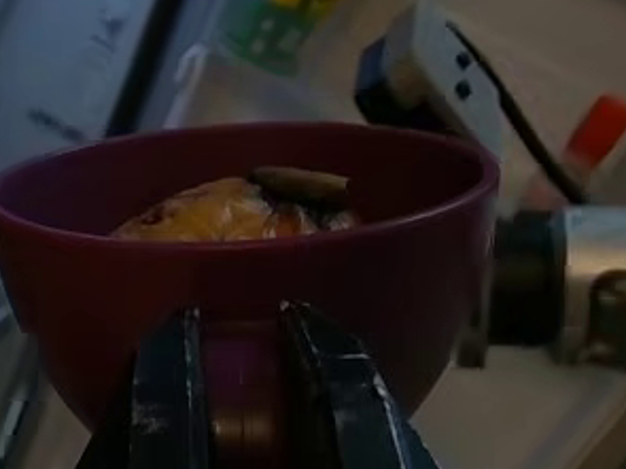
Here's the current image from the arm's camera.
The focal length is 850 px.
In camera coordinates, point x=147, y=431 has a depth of 79 mm.
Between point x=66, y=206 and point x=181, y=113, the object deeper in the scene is point x=181, y=113.
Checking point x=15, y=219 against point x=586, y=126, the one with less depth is point x=15, y=219.
